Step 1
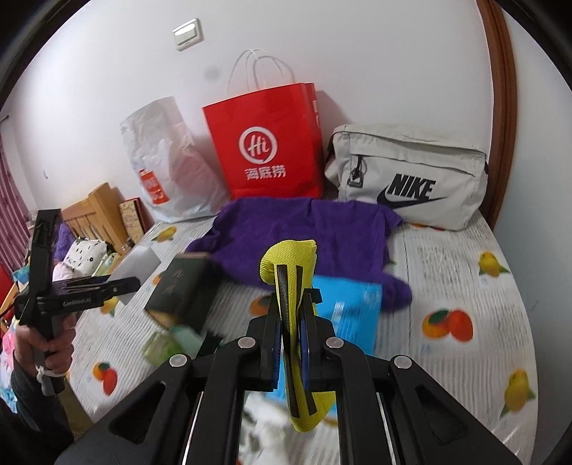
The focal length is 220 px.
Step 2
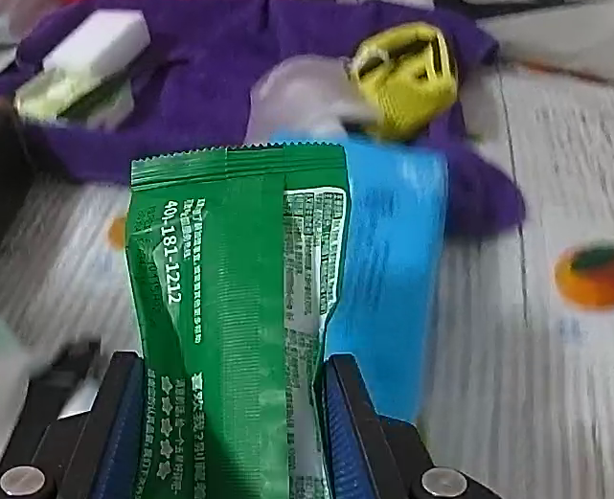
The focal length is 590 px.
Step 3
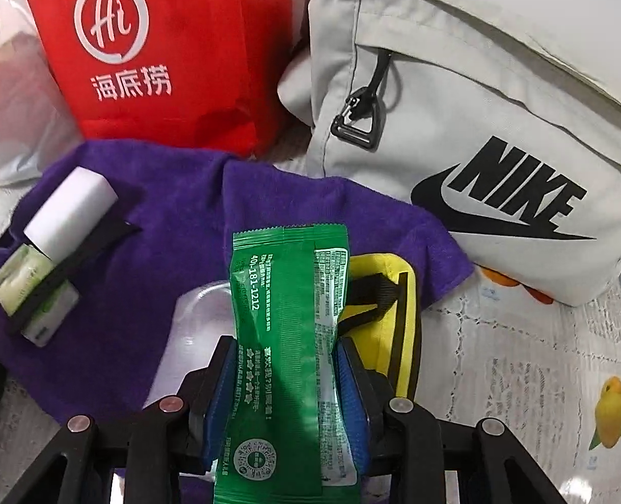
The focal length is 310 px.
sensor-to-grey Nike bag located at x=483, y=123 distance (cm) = 15.1
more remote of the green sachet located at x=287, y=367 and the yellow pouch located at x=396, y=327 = yellow pouch
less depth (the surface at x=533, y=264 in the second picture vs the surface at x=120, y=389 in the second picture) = surface at x=120, y=389 in the second picture
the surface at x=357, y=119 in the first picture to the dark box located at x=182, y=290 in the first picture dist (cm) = 51.0
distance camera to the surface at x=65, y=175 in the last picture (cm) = 23.2
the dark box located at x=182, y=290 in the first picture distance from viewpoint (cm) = 27.9
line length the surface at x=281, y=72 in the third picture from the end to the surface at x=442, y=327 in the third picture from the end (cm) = 59.6
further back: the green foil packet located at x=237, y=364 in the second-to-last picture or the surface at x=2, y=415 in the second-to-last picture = surface at x=2, y=415 in the second-to-last picture
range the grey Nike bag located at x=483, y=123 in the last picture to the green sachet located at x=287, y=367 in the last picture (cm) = 16.6
